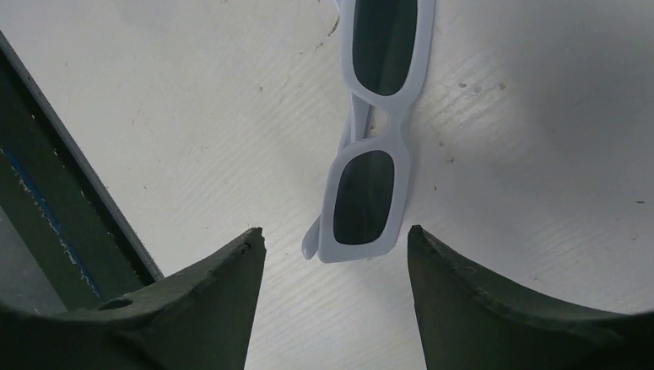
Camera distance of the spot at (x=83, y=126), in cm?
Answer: about 29.7 cm
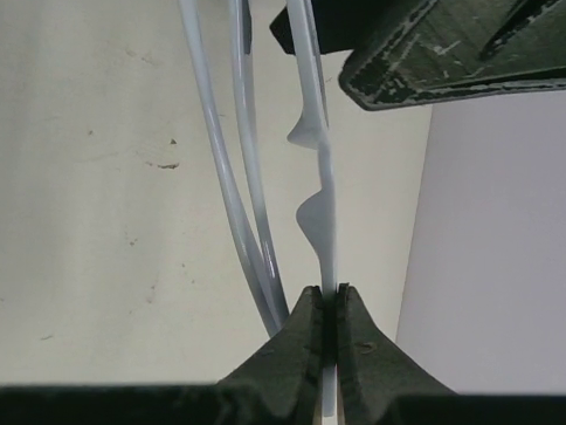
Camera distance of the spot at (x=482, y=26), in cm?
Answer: about 11.9 cm
